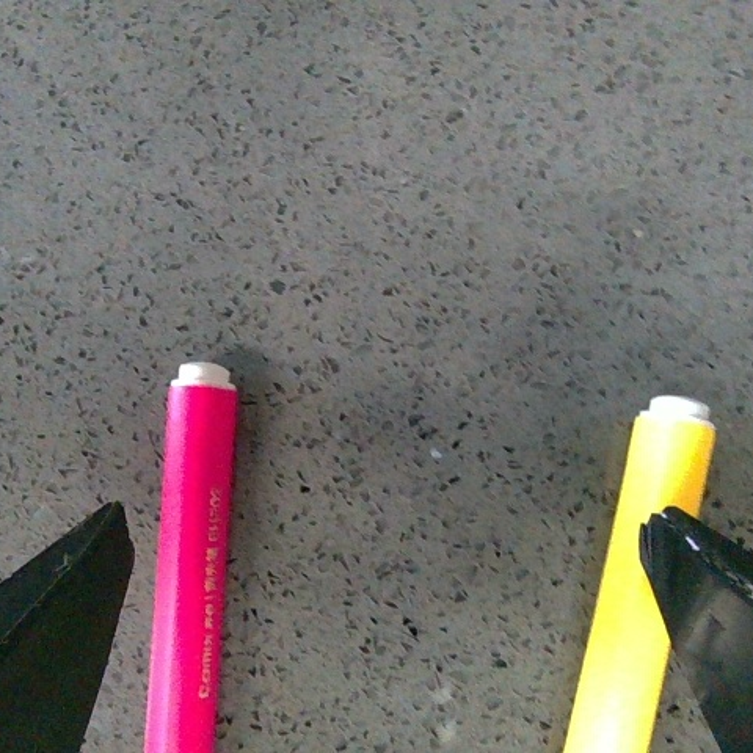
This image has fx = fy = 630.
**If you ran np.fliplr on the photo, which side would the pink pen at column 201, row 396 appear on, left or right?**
Right.

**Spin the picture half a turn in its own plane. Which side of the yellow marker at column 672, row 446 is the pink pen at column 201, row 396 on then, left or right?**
Right.

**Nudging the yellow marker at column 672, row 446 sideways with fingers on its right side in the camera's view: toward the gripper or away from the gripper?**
Toward the gripper.

